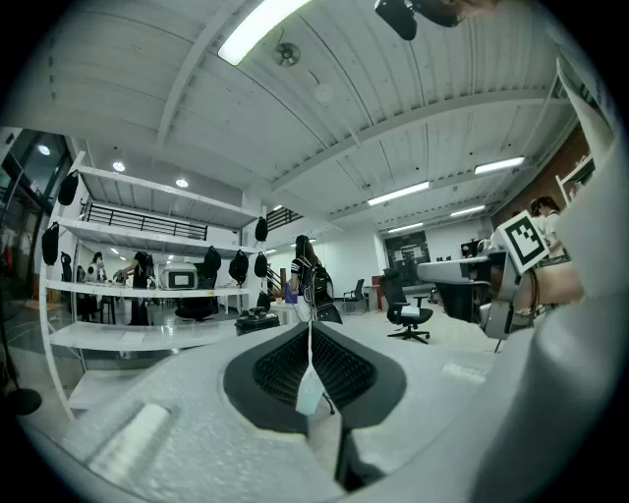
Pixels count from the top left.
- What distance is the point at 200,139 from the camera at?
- 144.6 centimeters, roughly.
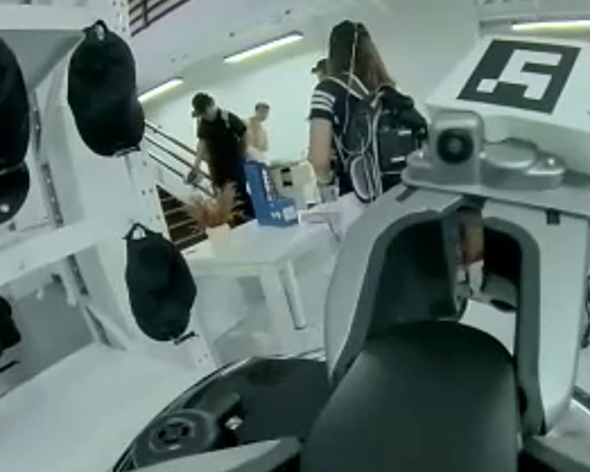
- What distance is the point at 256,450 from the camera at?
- 9.5 centimeters, roughly.
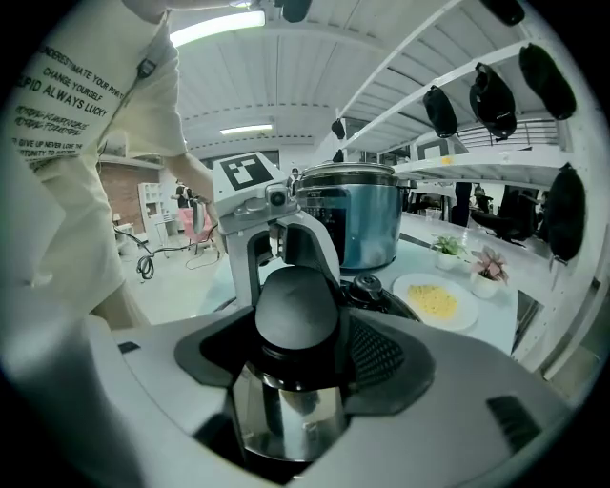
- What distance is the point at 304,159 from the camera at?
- 445.9 centimeters, roughly.
